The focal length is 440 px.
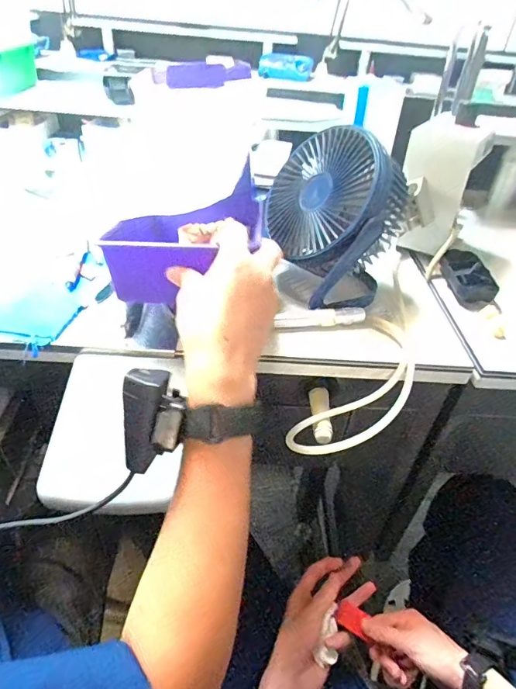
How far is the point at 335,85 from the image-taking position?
6.054 feet

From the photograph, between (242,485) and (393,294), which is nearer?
(242,485)

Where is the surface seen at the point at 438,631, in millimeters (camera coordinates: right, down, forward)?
(216, 344, 524)

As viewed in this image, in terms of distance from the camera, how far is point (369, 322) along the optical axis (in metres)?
0.504

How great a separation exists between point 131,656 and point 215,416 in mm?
157

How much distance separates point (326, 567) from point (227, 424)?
384 mm

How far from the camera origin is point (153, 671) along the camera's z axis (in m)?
0.265

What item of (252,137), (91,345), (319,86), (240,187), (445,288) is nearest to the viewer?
(91,345)

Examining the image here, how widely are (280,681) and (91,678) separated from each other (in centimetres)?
30.3

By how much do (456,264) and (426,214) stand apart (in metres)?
0.081

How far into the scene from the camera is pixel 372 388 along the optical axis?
1.561 ft

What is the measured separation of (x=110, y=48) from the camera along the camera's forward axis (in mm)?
1891

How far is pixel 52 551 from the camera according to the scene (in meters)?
0.552

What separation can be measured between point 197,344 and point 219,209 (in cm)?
26.2

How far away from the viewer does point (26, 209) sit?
2.067 feet

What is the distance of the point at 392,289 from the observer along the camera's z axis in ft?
1.795

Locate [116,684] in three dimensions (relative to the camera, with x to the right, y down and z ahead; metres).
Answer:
(-0.082, 0.198, 0.254)

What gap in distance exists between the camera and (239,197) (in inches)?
20.32

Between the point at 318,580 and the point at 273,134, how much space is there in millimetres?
690

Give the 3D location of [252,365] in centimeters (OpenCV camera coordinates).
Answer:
(-0.4, 1.7, 33.8)

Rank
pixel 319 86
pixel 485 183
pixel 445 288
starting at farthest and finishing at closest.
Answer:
pixel 319 86
pixel 485 183
pixel 445 288

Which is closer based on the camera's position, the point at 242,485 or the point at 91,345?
the point at 242,485
